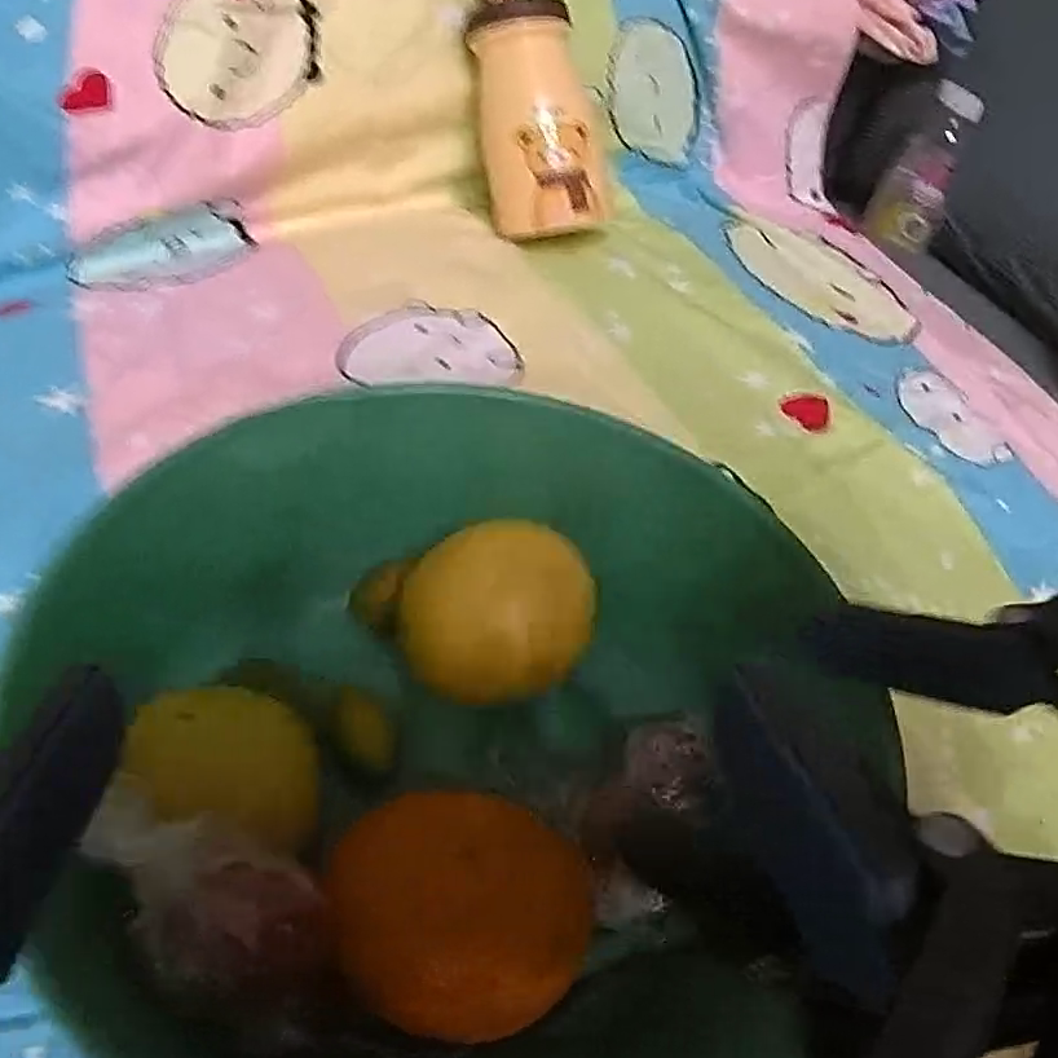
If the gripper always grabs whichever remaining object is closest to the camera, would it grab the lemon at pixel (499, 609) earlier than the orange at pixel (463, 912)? no
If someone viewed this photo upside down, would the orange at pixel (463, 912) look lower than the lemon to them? no
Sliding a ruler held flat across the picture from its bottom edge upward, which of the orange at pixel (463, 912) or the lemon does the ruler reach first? the orange
